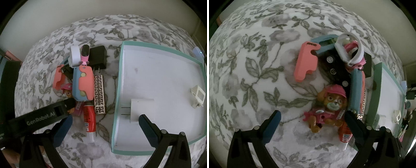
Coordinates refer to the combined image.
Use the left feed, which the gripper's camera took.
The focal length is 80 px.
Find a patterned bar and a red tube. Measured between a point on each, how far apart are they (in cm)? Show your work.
Patterned bar: pixel (99, 94), depth: about 15.1 cm
Red tube: pixel (89, 116), depth: about 13.9 cm
Difference in the image plane: about 4.4 cm
Depth difference = 15.1 - 13.9 = 1.2 cm
Straight-line distance = sqrt(difference in the image plane^2 + depth difference^2) = sqrt(4.4^2 + 1.2^2) = 4.6 cm
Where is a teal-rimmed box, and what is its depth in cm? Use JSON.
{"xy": [160, 47], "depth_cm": 13.9}
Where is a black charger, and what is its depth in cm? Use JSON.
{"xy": [99, 58], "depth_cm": 16.0}
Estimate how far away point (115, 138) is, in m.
0.13
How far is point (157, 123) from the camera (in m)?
0.12
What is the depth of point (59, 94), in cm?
19.0
